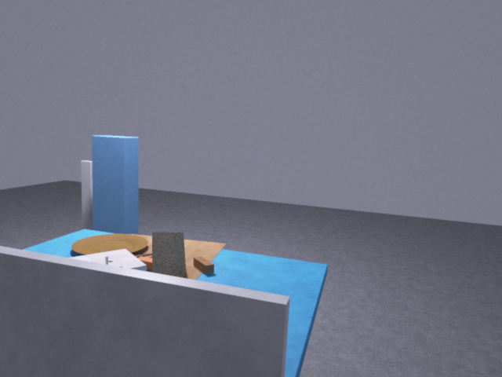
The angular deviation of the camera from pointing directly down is 81°.
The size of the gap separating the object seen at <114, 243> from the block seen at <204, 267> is 18.7 centimetres.
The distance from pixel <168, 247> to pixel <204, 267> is 14.4 centimetres.
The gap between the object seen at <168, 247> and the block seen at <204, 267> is 2.8 centimetres.
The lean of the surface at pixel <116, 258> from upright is 90°.
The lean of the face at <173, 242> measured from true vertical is 0°.
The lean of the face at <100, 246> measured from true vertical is 89°.
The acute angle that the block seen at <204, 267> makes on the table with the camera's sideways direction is 55°.
